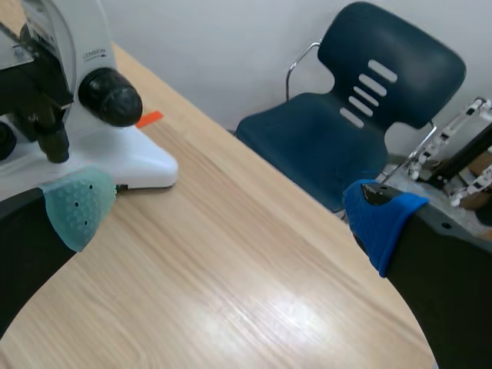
gripper aperture needed for the knob @ 106,94? A rough figure will do. Tell me briefly. Close to 7 centimeters.
Quick one: depth of the knob @ 106,94? A rough figure will do. Tell me briefly. Its depth is about 31 centimeters.
